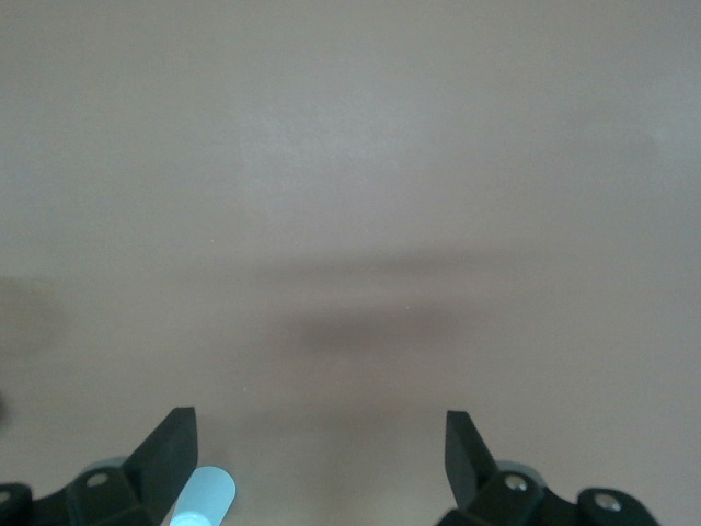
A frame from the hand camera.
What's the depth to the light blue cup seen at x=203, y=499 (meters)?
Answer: 0.556 m
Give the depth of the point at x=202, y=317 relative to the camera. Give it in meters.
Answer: 0.577 m
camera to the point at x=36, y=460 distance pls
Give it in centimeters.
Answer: 60.6 cm
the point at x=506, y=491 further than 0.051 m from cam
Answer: Yes
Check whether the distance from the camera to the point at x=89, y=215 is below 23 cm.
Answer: No
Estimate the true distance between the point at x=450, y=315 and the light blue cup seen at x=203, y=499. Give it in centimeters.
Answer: 41.2 cm
